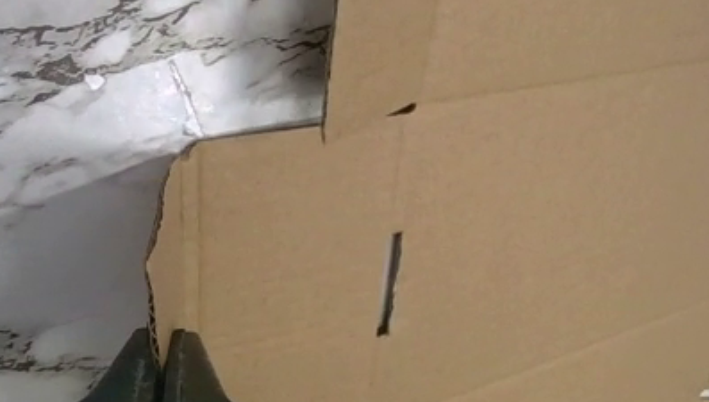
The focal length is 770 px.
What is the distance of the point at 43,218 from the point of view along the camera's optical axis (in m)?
0.141

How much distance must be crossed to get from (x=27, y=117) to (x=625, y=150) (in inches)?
6.73

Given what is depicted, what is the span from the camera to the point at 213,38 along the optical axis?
15.1 centimetres

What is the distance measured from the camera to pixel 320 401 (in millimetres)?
201

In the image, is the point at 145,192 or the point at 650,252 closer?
the point at 145,192

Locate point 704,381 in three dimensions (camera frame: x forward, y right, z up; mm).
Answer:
(324, 132, -70)

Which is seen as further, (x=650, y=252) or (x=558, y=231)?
(x=650, y=252)

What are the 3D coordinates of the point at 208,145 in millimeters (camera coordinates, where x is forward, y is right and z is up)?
(156, -30, 11)

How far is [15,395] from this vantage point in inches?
5.90

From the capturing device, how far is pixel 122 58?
0.460ft

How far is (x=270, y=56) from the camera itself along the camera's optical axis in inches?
6.30

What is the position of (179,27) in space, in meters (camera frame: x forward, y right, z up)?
(0.145, -0.033, 0.033)

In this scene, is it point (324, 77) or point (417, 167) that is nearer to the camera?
point (324, 77)

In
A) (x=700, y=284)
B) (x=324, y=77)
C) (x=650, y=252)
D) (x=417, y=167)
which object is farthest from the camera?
(x=700, y=284)

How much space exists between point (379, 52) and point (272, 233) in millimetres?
45

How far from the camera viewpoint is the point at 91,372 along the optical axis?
0.523 ft

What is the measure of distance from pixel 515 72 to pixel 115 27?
10.3 cm

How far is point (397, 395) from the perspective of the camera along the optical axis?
0.218 meters

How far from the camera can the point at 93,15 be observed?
0.134 m

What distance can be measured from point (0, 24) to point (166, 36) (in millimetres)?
31

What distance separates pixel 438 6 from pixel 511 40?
26 mm

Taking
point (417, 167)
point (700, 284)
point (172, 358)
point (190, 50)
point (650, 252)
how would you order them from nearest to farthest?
point (172, 358) → point (190, 50) → point (417, 167) → point (650, 252) → point (700, 284)

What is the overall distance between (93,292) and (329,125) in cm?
6.2
